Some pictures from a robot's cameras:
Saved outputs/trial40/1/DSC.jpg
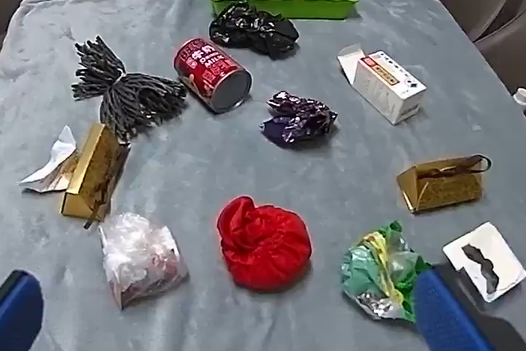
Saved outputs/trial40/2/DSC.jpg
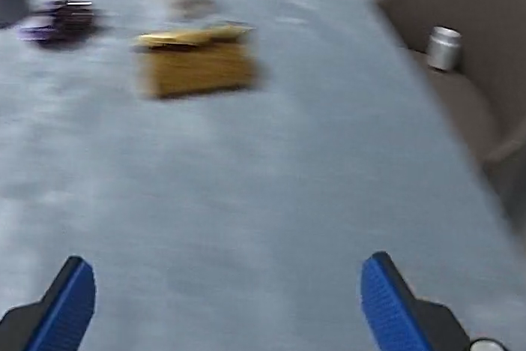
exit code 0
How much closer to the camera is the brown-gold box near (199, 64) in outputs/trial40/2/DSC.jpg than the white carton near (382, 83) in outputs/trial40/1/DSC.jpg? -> 6.0 in.
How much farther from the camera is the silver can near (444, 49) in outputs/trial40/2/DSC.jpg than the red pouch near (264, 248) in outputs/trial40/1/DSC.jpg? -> 19.1 in.
